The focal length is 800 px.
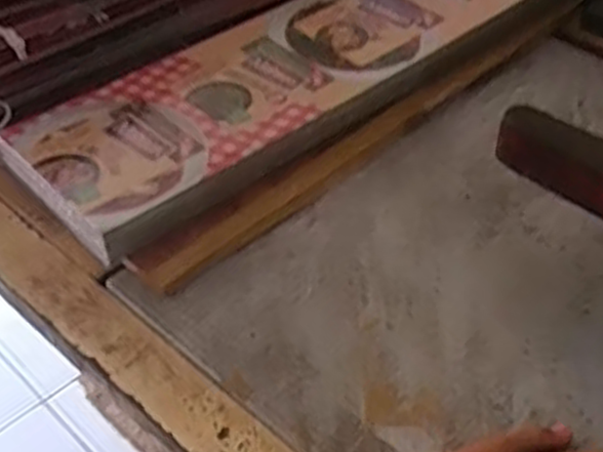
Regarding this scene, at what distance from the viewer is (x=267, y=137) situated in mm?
516

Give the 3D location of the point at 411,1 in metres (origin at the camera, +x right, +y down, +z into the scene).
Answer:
(0.086, -0.175, 0.625)

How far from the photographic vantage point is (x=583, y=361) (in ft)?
1.348

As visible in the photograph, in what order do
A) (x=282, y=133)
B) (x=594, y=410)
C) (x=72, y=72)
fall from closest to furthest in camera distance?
(x=594, y=410) → (x=282, y=133) → (x=72, y=72)

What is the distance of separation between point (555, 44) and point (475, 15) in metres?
0.070

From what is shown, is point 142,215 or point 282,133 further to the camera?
point 282,133

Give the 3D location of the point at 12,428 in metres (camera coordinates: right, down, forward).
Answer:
(-0.495, 0.352, 1.439)

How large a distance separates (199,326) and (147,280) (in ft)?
0.152

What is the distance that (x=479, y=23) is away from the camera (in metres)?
0.606

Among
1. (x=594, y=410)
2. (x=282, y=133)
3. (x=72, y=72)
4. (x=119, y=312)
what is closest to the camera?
(x=594, y=410)

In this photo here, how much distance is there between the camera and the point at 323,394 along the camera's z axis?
40.9cm

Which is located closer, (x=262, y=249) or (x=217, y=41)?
(x=262, y=249)

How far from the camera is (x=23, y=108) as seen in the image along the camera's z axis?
22.68 inches

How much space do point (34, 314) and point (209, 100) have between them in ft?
0.586

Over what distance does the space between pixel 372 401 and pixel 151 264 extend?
0.157 meters

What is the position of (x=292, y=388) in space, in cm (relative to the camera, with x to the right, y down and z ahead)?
(-0.4, 8.4, 41.3)

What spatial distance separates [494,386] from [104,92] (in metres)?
0.324

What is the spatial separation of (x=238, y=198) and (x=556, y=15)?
12.62 inches

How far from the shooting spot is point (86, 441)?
4.731ft

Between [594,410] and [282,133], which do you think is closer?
[594,410]

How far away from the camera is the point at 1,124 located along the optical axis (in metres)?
0.569

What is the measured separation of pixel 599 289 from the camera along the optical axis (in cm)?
44.9

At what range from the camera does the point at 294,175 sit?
0.516 metres
